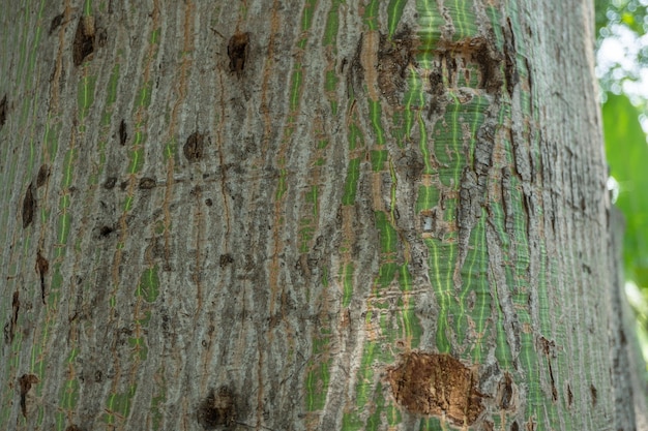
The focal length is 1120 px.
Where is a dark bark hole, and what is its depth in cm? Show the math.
Pixel: (83, 39)
Endpoints: (78, 65), (88, 17)
Apparent size = sqrt((88 - 78)^2 + (65 - 17)^2) = 49 px
Real size ≈ 4.2 cm
Depth = focal length * real size / apparent size = 1120 * 4.2 / 49 = 96.0 cm
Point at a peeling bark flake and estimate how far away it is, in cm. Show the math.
Pixel: (437, 388)
Endpoints: (390, 369), (483, 407)
Apparent size = sqrt((483 - 390)^2 + (407 - 369)^2) = 100 px
Real size ≈ 7.5 cm
Depth = focal length * real size / apparent size = 1120 * 7.5 / 100 = 84.0 cm
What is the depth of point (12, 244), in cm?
97.3
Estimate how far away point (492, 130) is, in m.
0.90
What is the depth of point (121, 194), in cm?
90.1
